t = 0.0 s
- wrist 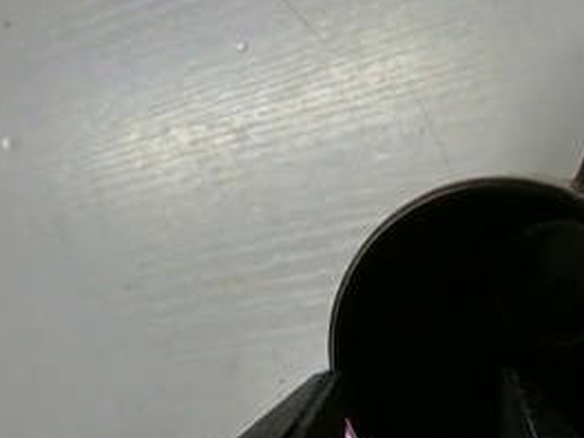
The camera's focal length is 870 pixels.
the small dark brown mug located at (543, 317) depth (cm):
20
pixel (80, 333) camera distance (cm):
30
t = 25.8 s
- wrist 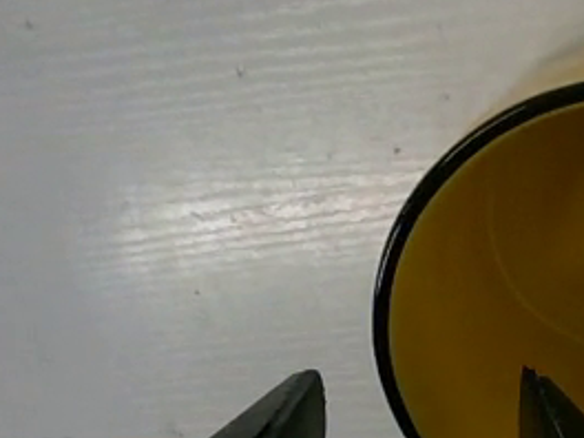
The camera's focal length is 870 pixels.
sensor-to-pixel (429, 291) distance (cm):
17
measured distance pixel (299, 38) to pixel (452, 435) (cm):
11
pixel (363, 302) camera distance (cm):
24
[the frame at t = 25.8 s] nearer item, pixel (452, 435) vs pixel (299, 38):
pixel (452, 435)
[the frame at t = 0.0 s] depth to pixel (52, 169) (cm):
29
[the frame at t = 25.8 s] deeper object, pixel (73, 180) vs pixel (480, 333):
pixel (73, 180)
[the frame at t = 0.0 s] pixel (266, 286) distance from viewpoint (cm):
27
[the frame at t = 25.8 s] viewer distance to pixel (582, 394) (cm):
19
